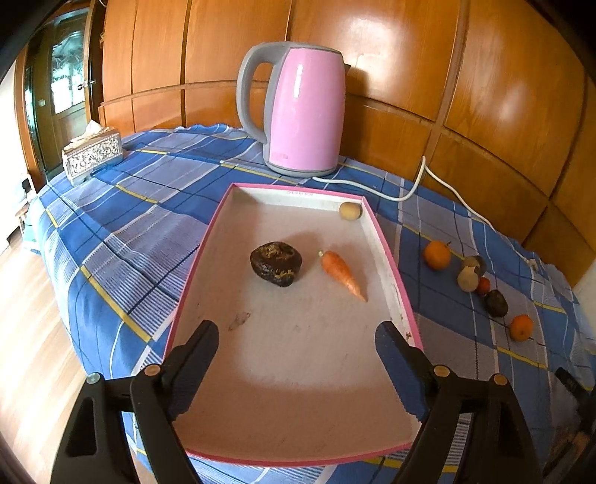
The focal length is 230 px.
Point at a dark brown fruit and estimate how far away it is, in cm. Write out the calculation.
Position in the image: (276, 263)
Endpoints: (252, 251), (298, 271)
Span in pixels = sqrt((298 - 252)^2 + (271 - 251)^2) = 50 px
True span ≈ 4.8 cm
Depth = focal length * true span / span in pixels = 230 * 4.8 / 50 = 22.1 cm
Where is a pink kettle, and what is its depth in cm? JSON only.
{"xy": [305, 99], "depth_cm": 29.7}
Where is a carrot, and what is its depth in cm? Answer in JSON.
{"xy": [332, 263], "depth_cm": 22.5}
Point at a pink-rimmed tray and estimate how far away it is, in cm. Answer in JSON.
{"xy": [297, 387], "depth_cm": 15.1}
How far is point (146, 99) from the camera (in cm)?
60.2
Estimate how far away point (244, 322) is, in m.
0.18
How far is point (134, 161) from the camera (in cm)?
42.9
